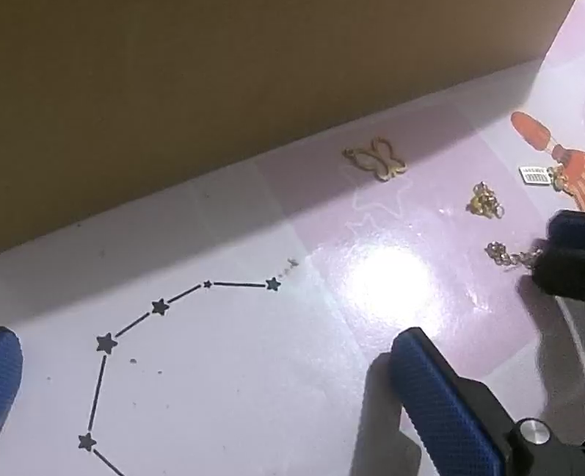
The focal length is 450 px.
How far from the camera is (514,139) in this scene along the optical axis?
153 millimetres

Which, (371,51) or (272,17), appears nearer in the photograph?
(272,17)

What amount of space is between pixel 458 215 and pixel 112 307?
0.327 feet

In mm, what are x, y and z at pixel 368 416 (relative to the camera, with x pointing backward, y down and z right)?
(-97, 40, 19)

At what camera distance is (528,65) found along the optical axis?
182 mm

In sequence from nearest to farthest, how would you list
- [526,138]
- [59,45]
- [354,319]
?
[59,45] → [354,319] → [526,138]

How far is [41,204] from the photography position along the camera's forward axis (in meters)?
0.093

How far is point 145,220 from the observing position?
0.367 ft

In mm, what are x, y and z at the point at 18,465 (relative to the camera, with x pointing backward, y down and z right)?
(-76, 51, -56)

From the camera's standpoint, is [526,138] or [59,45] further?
[526,138]

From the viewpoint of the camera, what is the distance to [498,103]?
16.3 cm

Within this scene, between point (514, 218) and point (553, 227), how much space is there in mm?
14

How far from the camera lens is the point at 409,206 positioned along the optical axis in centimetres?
12.8

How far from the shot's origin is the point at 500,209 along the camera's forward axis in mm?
134

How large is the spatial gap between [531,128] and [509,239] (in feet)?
0.196

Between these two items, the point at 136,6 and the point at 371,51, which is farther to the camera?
the point at 371,51

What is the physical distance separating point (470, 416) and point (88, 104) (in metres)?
0.094

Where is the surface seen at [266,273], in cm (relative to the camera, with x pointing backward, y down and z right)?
(-11.0, 0.9, -0.6)

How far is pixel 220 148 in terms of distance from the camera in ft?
0.378

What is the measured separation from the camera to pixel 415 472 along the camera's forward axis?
0.092m

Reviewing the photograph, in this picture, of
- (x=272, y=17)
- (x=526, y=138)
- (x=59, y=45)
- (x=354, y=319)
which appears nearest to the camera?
(x=59, y=45)

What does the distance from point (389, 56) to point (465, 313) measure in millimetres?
73

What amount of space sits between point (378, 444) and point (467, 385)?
0.026 metres
